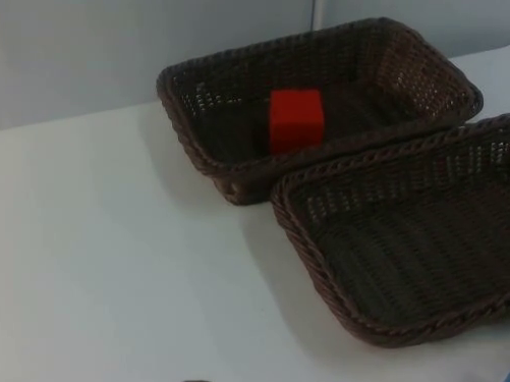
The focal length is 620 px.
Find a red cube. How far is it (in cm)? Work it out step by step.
Pixel: (296, 108)
Edge pixels: (270, 122), (324, 122)
Apparent size = 324 - 270 = 54 px
Physical size ~ 5.1 cm
Depth = focal length * physical size / apparent size = 620 * 5.1 / 54 = 58.6 cm
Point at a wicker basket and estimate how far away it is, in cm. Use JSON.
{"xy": [389, 87], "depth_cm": 70.5}
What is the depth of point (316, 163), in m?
0.568
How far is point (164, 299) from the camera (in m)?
0.554
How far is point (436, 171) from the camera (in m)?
0.585
